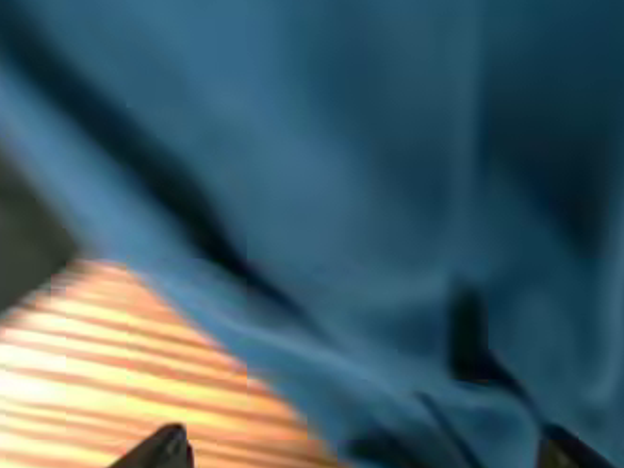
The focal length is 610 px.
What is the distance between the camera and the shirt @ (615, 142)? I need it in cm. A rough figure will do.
14 cm
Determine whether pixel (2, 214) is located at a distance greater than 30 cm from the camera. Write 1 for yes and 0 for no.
0
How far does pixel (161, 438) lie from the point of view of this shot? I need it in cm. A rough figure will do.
9 cm
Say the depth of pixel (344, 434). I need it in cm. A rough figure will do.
17 cm
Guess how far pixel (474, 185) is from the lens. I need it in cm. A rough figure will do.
15 cm
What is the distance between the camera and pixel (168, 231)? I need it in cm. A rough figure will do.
14 cm
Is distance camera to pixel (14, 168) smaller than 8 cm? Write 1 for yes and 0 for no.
0
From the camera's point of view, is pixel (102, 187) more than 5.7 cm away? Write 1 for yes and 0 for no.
1
